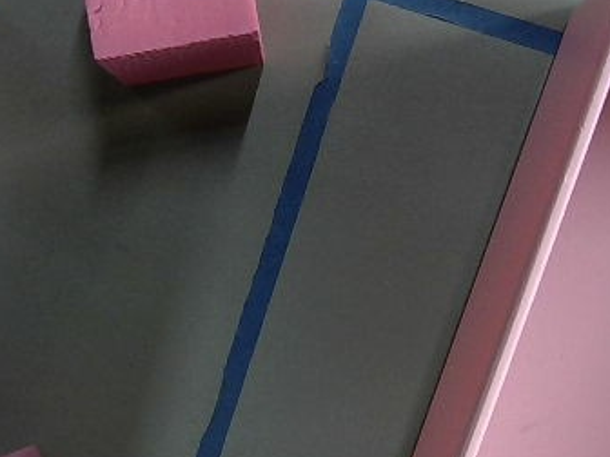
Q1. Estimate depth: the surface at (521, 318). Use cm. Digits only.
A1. 26.0

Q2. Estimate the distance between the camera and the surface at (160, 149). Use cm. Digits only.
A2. 36.1

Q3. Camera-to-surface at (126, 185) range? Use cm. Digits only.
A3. 36.1

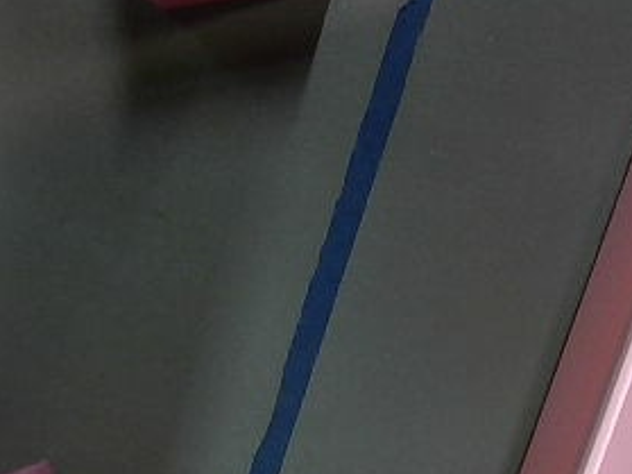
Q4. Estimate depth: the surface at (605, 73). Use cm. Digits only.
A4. 35.2

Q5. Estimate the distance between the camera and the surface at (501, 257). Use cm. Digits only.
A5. 35.8

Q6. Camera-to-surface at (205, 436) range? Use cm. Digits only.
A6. 36.8

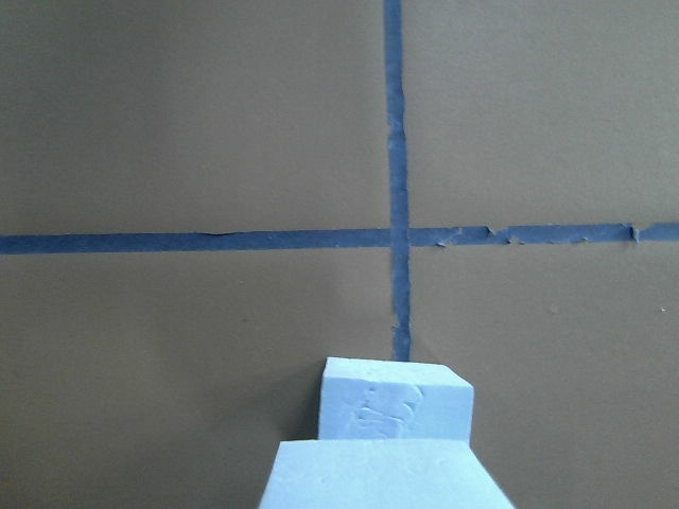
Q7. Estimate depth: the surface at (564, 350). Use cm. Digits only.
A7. 25.3

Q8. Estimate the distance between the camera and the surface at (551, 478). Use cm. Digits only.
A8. 24.8

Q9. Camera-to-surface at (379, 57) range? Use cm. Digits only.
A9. 26.0

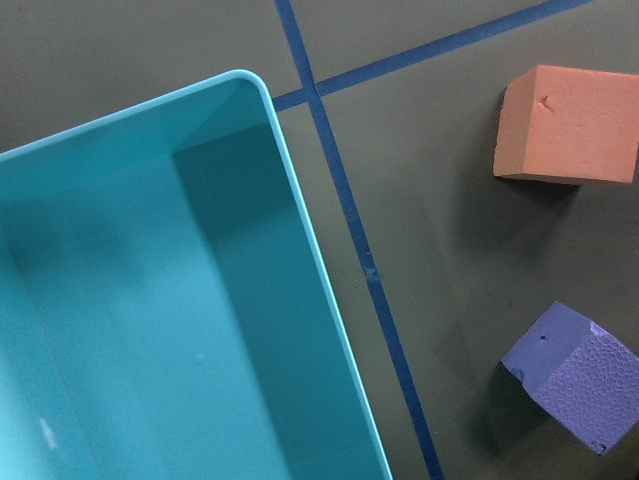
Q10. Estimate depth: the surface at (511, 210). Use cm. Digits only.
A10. 32.9

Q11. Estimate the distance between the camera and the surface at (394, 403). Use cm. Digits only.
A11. 35.0

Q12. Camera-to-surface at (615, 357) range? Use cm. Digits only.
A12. 28.0

